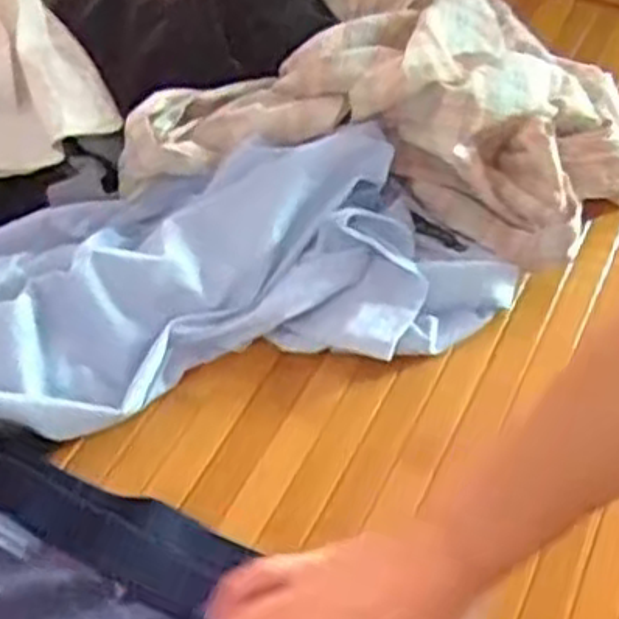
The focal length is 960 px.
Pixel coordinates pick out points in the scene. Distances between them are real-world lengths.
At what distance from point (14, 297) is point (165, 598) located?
21.1 cm

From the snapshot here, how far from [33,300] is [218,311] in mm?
114

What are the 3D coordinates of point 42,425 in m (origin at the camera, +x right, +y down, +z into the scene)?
(-0.158, 0.070, 0.598)

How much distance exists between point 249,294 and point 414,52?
0.204 meters

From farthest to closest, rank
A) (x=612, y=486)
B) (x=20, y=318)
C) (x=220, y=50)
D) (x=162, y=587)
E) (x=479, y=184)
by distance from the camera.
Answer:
(x=220, y=50) → (x=479, y=184) → (x=20, y=318) → (x=162, y=587) → (x=612, y=486)

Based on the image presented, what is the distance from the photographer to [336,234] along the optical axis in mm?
651

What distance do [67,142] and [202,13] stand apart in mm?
155

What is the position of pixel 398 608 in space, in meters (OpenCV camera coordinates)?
(0.041, 0.136, 0.432)

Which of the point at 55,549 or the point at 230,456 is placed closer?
the point at 55,549

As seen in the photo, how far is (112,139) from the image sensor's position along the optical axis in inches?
27.46

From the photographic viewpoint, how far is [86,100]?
0.690m

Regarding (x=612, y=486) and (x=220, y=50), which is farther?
(x=220, y=50)

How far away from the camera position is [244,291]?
2.125 ft

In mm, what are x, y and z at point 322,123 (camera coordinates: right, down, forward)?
(11, -133, 693)

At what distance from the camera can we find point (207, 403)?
24.69 inches

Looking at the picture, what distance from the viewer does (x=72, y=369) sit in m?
0.630

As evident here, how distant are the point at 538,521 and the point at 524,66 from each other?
0.406 meters

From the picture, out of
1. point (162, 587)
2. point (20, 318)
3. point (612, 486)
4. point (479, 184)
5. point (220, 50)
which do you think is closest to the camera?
point (612, 486)

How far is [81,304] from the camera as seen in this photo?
0.629 meters

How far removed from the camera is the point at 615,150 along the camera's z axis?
2.360 ft

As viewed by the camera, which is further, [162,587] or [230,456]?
[230,456]

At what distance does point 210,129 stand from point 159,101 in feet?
0.129

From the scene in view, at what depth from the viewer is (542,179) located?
2.232 ft
